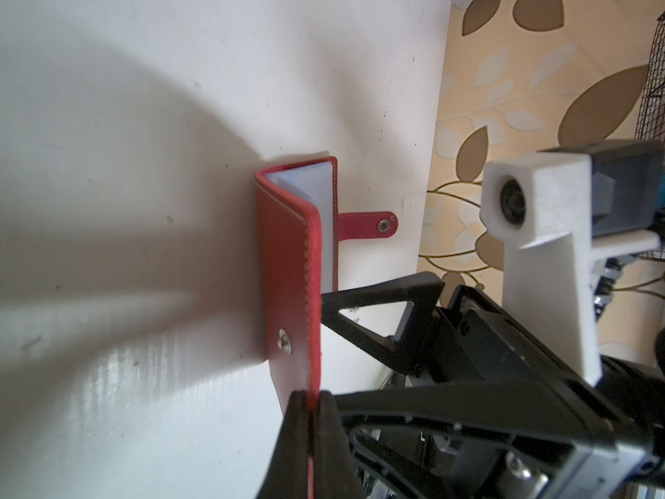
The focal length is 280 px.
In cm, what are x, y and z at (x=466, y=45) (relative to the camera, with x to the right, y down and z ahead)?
(28.7, -41.3, 62.4)

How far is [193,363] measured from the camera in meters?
0.11

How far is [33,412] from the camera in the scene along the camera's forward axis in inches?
2.73

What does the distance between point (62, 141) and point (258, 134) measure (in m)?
0.07

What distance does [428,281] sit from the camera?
0.19m

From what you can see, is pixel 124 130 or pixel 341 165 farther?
pixel 341 165

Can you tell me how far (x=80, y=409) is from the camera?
0.08 m

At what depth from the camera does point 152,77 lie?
0.08 meters

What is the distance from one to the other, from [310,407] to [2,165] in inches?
3.79

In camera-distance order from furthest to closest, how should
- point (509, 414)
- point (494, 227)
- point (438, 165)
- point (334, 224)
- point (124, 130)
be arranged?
point (438, 165) → point (334, 224) → point (494, 227) → point (509, 414) → point (124, 130)

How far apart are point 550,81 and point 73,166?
754 mm

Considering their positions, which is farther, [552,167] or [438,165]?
[438,165]

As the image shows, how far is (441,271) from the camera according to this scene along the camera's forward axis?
0.67 meters

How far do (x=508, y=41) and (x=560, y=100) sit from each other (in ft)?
0.50

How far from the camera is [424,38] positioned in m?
0.41

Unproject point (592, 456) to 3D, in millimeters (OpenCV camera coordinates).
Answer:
(85, 64, 99)

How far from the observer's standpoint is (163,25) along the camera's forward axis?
0.08 m

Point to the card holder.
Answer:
(289, 259)
